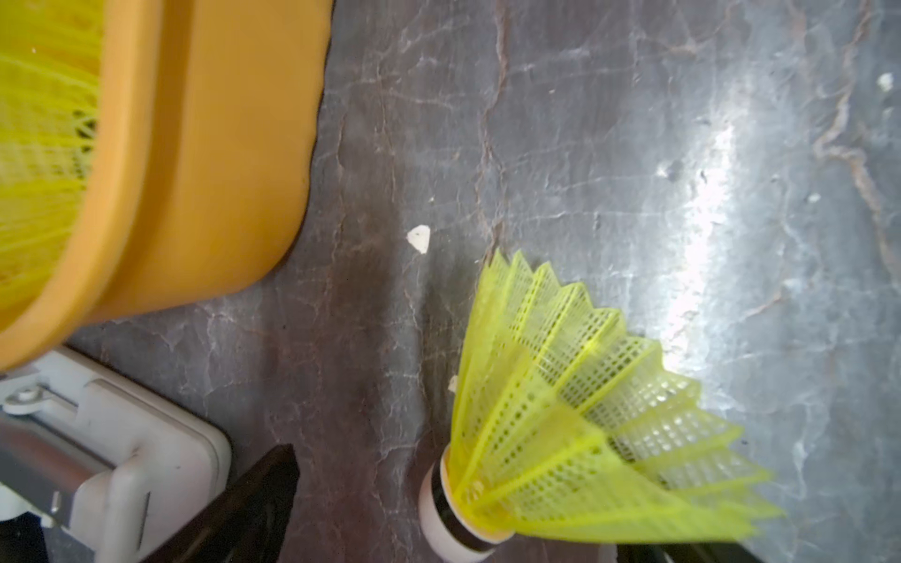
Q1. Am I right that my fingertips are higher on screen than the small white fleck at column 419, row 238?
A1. no

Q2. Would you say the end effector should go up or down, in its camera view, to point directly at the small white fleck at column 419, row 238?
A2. up

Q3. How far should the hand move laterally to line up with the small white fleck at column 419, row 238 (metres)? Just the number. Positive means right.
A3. -0.009

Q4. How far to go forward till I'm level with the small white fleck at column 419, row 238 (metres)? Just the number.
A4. 0.040

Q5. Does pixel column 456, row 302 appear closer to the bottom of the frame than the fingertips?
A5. no

